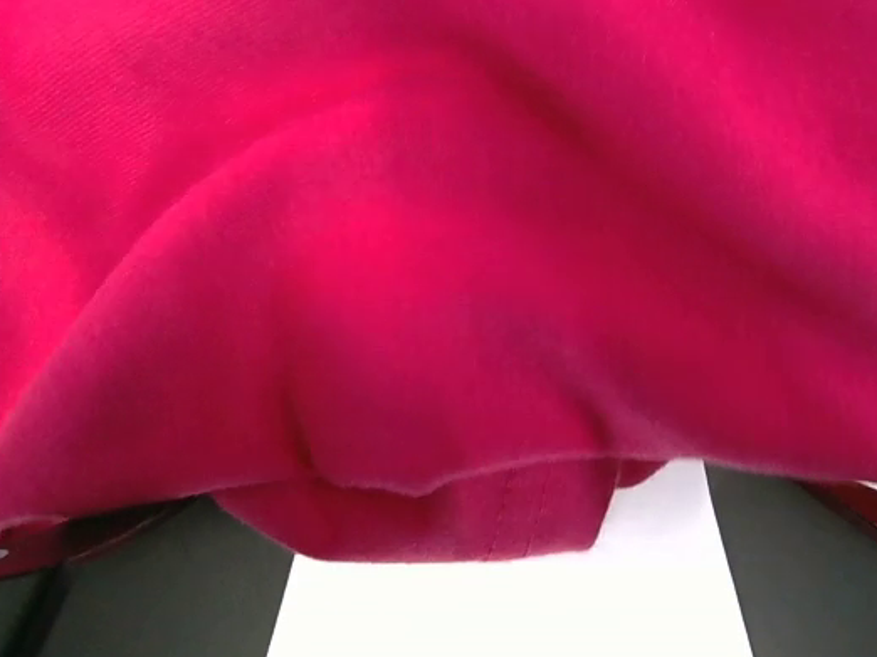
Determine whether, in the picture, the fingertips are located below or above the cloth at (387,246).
below
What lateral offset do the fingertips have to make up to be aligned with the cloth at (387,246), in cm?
left: 1.5
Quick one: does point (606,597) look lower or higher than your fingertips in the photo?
lower
